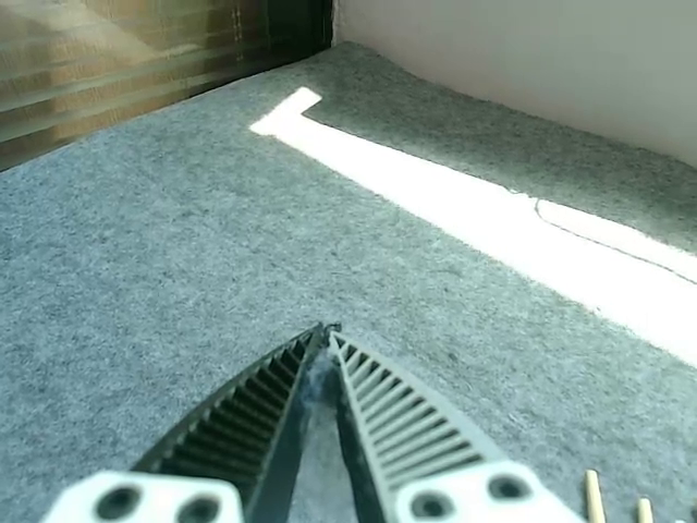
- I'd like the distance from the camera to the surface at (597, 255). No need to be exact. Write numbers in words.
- thirty centimetres
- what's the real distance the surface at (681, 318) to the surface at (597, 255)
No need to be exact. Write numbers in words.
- six centimetres
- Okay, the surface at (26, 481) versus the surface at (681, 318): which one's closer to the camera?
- the surface at (26, 481)
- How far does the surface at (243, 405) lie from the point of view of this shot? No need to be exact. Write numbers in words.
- ten centimetres
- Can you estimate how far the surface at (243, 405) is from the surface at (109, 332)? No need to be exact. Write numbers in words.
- seventeen centimetres
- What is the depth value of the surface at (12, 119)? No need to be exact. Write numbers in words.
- thirty-six centimetres
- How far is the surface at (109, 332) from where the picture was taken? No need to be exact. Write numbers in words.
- twenty-four centimetres
